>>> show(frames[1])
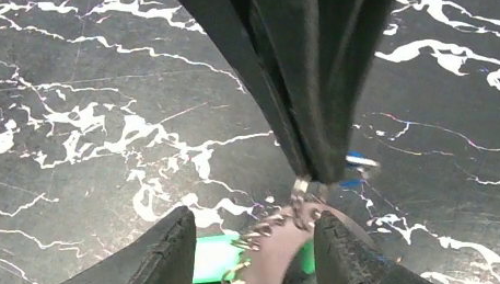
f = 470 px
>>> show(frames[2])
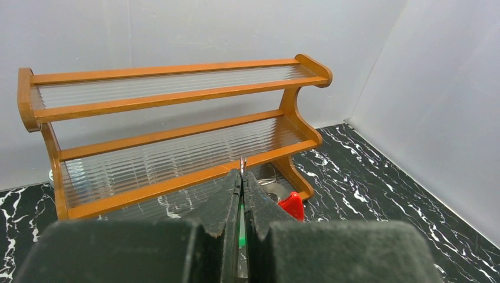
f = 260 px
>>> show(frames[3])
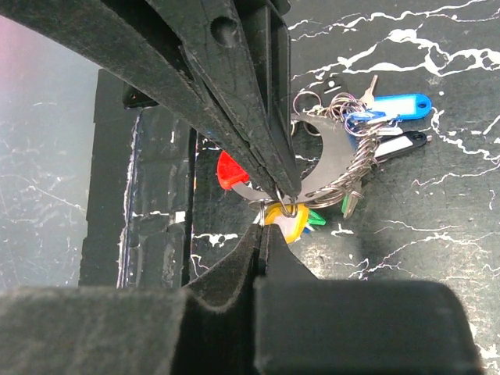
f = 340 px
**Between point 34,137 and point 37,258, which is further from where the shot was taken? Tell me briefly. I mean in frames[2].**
The farther one is point 34,137.

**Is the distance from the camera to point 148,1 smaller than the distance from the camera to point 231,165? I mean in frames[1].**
No

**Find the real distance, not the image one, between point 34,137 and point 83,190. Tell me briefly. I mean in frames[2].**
222 millimeters

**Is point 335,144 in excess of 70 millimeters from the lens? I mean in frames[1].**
Yes

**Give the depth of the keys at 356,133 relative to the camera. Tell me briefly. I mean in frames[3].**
About 227 millimeters.

